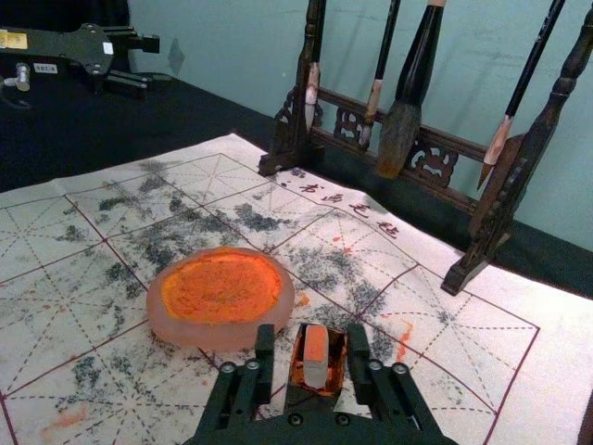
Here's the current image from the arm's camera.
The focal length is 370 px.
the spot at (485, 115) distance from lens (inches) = 16
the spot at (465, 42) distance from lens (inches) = 15
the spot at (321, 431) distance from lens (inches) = 4
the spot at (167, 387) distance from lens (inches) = 8
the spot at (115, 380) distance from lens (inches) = 8
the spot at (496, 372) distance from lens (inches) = 9
